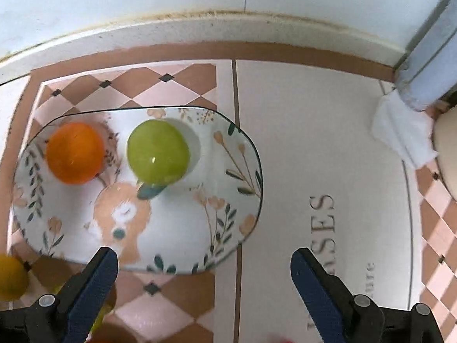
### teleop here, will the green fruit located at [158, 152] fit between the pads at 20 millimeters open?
no

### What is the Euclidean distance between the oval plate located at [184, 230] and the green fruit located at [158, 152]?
76 millimeters

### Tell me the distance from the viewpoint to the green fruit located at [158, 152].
191 millimeters

